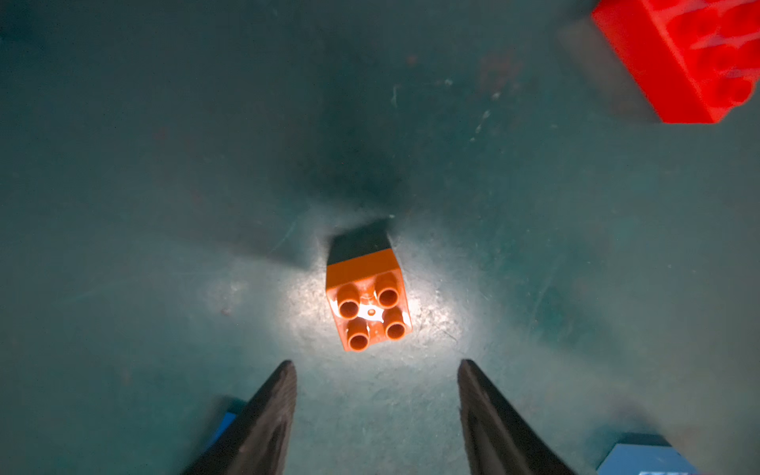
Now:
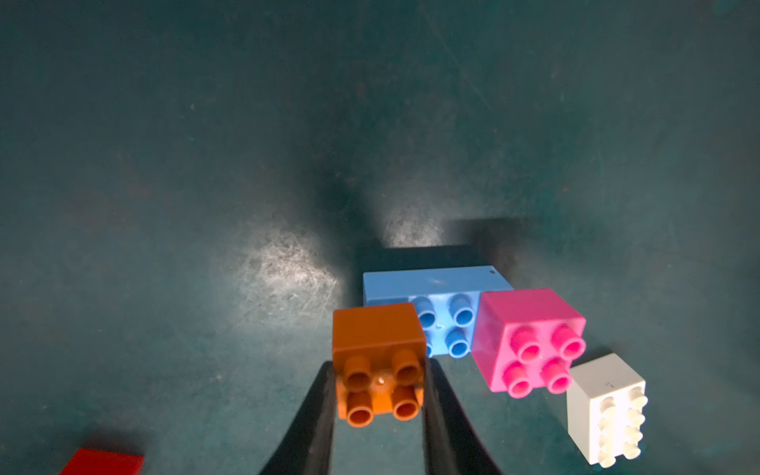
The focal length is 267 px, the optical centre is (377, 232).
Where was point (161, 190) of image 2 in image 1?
[570, 408]
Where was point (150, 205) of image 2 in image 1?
[560, 413]
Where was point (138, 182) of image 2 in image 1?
[563, 403]
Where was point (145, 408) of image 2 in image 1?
out of view
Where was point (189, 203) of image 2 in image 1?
[576, 414]
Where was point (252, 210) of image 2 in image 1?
[600, 419]
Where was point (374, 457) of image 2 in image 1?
out of view
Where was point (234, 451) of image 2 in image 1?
out of view
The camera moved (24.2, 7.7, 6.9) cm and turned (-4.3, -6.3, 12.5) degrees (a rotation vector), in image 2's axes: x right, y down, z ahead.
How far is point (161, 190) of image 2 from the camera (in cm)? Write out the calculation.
Match in image 1: (570, 408)
Lens distortion: small, but non-square pixels can throw off triangulation
Depth by eye ≈ 9.6 cm
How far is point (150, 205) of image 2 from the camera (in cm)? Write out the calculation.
Match in image 1: (560, 413)
Lens distortion: small, but non-square pixels can throw off triangulation
Depth by eye ≈ 9.8 cm
